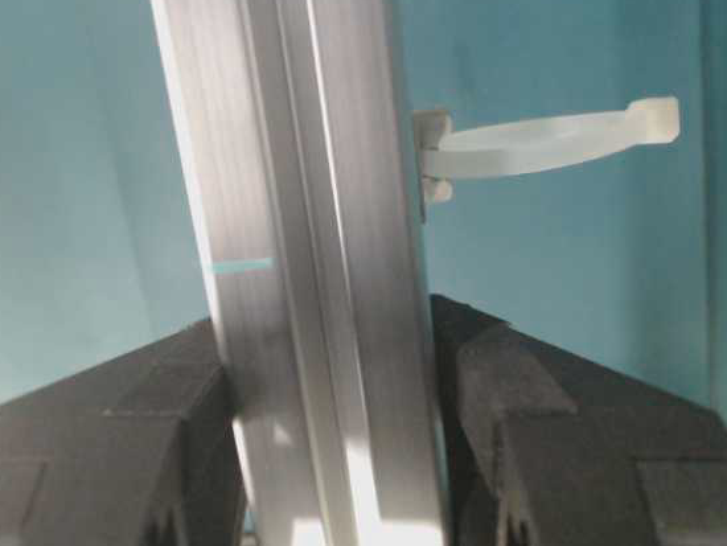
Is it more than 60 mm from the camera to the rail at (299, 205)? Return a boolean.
True
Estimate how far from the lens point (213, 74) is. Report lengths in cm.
Somewhere near 10.3 cm.
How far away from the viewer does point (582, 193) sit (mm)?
About 485 mm.
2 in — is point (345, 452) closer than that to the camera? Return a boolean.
False
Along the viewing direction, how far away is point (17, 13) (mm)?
The depth is 461 mm.
